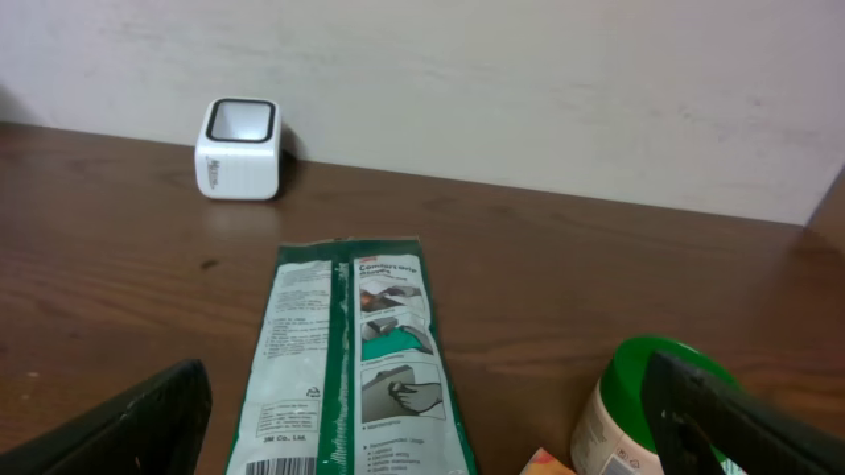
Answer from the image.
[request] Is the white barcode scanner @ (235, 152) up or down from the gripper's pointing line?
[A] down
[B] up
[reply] A
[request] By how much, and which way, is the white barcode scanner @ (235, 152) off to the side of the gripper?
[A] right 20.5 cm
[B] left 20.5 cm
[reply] B
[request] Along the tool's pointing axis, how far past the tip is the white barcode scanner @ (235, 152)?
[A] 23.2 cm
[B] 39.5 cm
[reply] B
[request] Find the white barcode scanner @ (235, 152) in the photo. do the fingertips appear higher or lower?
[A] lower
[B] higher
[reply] A
